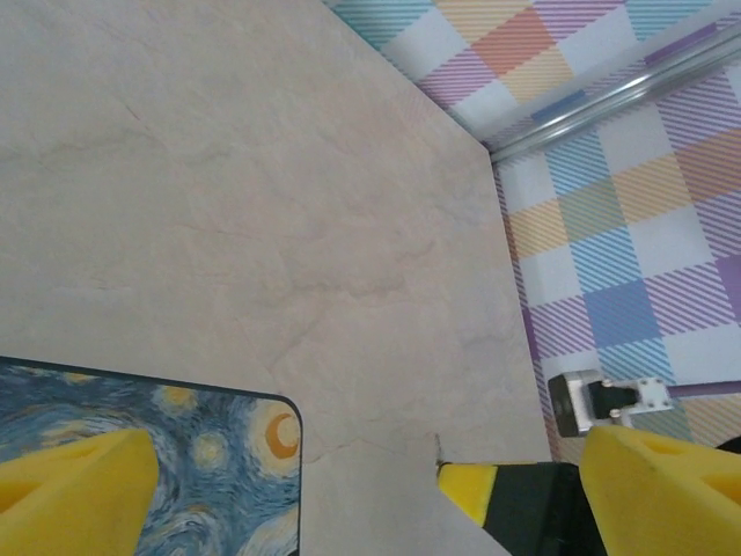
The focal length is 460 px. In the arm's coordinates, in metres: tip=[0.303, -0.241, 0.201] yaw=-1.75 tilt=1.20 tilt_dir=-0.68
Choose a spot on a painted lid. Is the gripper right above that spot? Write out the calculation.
Painted lid: pixel (219, 446)
Where the gripper would land: (36, 493)
Offset right in the picture ≈ 0.035 m
Offset up in the picture ≈ 0.015 m
Picture right, in the arm's axes = (cos(yaw), sin(yaw)) = (cos(-1.75), sin(-1.75)) = (-0.178, -0.984)
Picture up, in the arm's axes = (-sin(yaw), cos(yaw)) = (0.984, -0.178)
Move = offset right × picture right + offset up × picture up = 0.035 × (-0.178, -0.984) + 0.015 × (0.984, -0.178) = (0.009, -0.037) m
New position = tip + move = (0.303, -0.241) + (0.009, -0.037) = (0.312, -0.278) m
Distance to move = √(0.009² + (-0.037)²) = 0.038 m
Lined up (within 0.02 m)? 0.038 ≥ 0.02, so no
